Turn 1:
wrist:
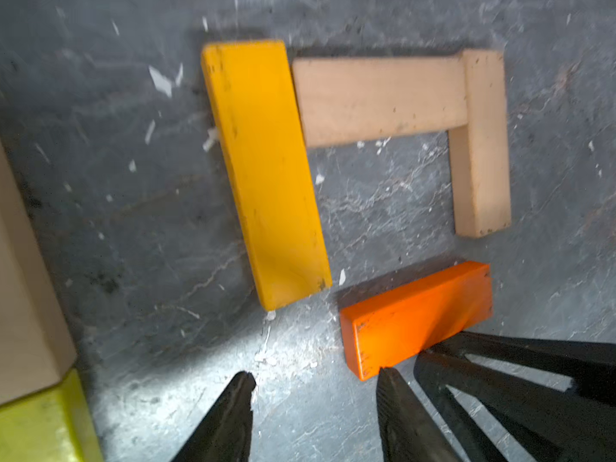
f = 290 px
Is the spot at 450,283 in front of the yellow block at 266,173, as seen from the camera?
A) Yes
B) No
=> B
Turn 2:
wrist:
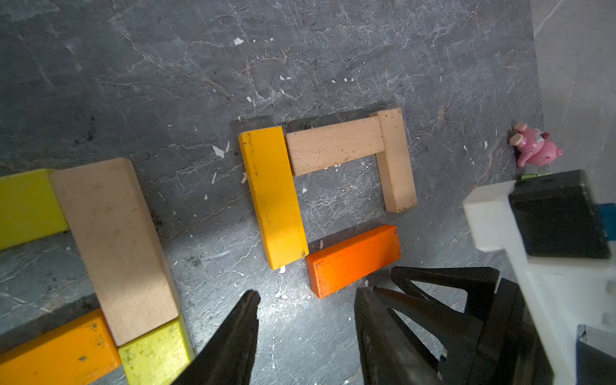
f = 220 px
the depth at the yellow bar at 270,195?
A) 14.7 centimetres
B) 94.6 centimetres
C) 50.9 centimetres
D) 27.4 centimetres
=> A
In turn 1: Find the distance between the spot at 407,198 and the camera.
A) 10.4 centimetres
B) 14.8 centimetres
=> B
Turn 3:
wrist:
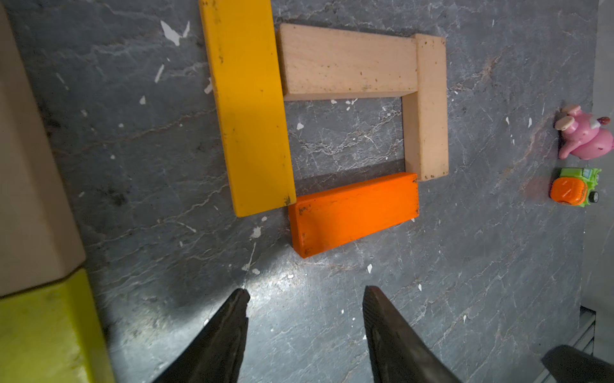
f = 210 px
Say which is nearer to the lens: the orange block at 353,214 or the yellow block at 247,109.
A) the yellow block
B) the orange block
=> A
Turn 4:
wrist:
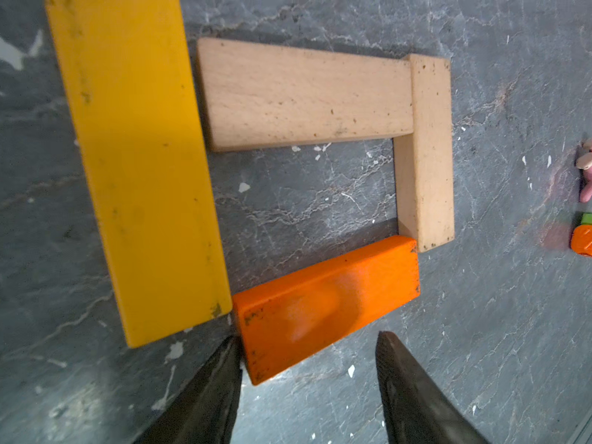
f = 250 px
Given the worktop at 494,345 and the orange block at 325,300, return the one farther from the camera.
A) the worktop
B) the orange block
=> A
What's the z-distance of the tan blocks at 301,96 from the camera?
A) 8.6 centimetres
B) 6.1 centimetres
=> A
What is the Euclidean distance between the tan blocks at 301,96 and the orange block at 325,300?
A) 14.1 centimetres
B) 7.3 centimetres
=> B
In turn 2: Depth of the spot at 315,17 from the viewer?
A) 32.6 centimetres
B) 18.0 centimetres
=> B
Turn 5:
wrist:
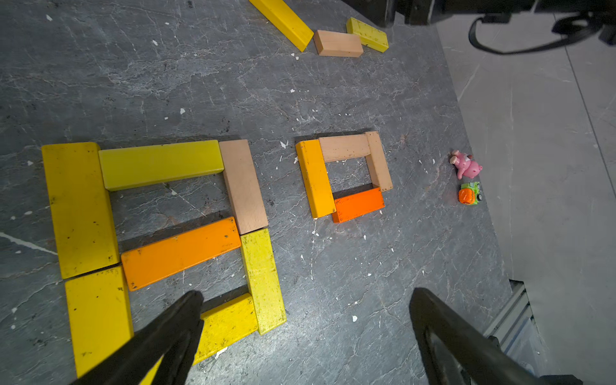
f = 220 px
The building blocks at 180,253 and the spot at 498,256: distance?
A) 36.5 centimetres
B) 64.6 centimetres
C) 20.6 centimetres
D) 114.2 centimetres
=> B
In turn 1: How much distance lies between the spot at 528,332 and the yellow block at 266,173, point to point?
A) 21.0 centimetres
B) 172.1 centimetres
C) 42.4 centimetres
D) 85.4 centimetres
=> A
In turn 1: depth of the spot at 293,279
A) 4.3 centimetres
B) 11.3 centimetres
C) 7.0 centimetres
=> B
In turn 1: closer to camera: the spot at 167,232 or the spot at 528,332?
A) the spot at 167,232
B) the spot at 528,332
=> A
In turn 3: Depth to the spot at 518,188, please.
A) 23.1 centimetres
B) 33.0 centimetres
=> A
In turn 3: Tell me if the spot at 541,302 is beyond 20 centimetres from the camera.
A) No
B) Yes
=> B
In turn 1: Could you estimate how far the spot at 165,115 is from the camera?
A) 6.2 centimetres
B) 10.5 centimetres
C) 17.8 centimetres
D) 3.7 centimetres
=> B
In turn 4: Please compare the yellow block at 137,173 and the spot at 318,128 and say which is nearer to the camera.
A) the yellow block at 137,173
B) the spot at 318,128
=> A
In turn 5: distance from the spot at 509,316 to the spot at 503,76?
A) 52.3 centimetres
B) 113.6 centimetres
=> A
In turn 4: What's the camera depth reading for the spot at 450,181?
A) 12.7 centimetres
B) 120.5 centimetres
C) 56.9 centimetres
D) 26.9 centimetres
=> A
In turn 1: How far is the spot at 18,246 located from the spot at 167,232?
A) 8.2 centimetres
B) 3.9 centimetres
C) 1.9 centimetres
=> B
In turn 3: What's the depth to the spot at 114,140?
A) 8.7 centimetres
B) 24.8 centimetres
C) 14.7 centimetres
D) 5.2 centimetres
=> A
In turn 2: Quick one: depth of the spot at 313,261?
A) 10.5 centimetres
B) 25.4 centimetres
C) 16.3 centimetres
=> C
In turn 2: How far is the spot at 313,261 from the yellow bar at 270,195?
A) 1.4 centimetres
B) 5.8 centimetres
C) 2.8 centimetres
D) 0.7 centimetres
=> B
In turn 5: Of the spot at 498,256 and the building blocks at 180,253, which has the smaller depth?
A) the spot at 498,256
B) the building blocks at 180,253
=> B
